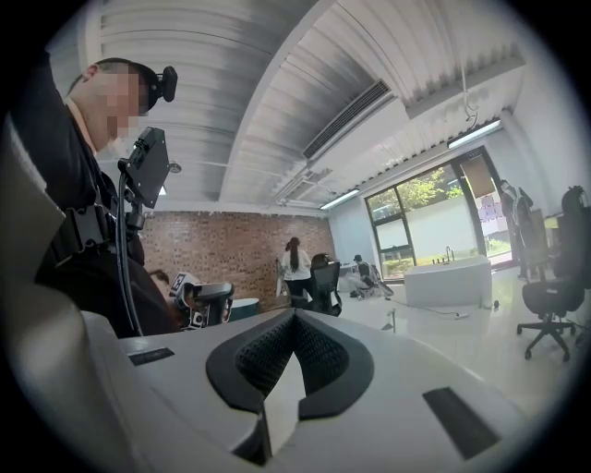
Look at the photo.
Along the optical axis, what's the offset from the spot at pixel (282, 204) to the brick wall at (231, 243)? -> -168 centimeters
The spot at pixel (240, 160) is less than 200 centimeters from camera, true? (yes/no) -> no
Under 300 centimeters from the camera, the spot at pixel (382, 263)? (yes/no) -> no
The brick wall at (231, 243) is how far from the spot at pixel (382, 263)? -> 684 centimeters
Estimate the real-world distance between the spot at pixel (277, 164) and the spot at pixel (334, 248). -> 580 centimeters
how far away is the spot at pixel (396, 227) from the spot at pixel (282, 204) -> 544 centimeters
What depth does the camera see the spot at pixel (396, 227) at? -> 533 centimeters
